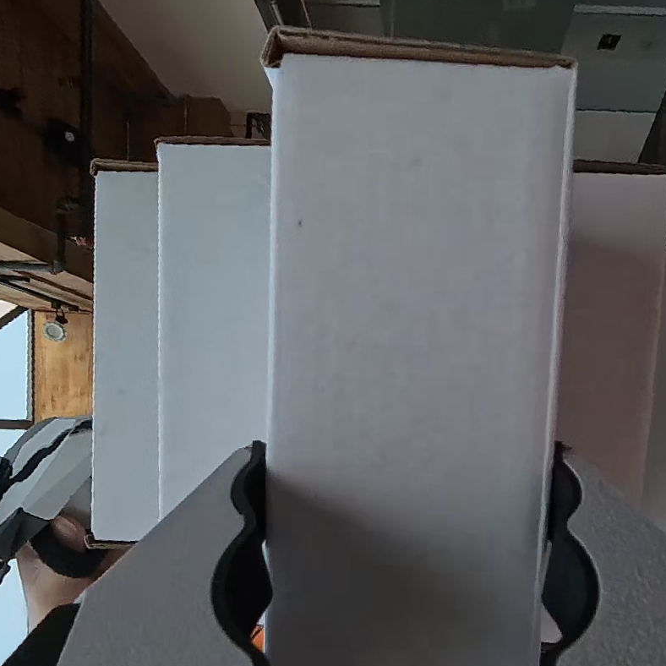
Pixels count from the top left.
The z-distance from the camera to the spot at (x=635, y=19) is 178.5 inches.
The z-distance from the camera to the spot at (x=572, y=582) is 3.6 inches.
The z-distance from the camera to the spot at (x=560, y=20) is 181.1 inches.
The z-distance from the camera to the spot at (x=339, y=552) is 4.8 inches.
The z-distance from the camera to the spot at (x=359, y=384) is 4.8 inches.
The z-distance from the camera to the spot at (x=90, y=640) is 3.2 inches.
